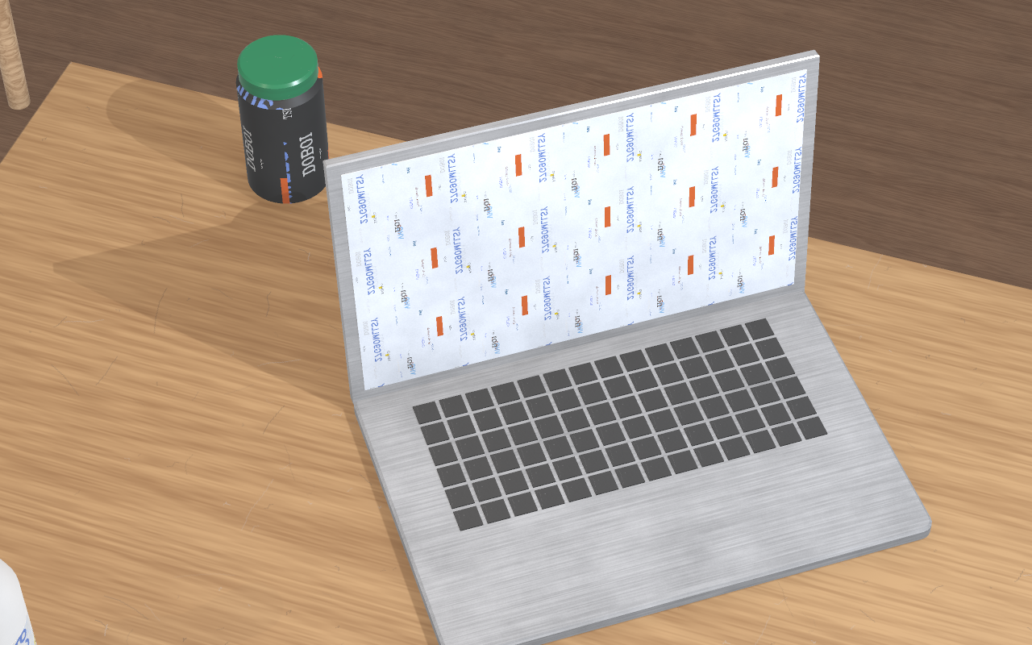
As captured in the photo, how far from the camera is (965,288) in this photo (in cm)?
166.2

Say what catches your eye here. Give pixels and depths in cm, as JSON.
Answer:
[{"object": "laptop", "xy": [606, 358], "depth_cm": 160.0}]

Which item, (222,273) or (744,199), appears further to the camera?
(222,273)

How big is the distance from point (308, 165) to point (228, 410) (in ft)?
0.693

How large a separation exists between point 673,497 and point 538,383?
0.437ft

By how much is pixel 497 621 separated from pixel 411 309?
224 mm

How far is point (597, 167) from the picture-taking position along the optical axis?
1508 mm

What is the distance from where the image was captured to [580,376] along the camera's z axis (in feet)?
5.213

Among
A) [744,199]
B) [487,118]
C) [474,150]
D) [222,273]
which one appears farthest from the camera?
[487,118]

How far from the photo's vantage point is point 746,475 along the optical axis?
5.028ft

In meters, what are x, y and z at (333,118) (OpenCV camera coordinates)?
(-0.233, -0.260, 2.899)

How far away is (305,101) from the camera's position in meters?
1.643

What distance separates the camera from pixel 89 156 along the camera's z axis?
5.749 feet

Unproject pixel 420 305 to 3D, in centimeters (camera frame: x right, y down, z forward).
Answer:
(-6.5, -1.1, 153.7)

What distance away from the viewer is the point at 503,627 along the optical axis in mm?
1451

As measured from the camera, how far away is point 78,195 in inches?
67.87

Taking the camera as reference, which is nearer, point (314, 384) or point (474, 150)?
point (474, 150)

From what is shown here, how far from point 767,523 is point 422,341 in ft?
0.870
